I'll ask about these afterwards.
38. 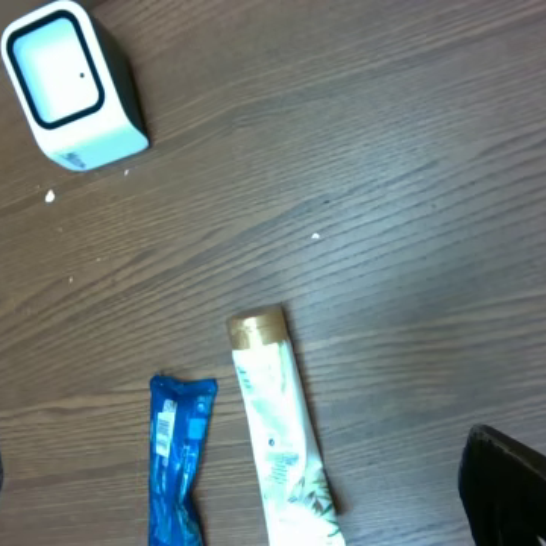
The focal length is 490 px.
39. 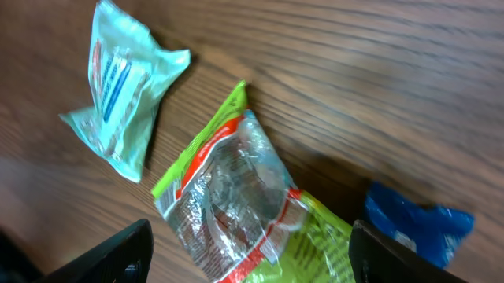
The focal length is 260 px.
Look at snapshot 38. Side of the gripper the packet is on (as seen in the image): left
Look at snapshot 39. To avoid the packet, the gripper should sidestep right.
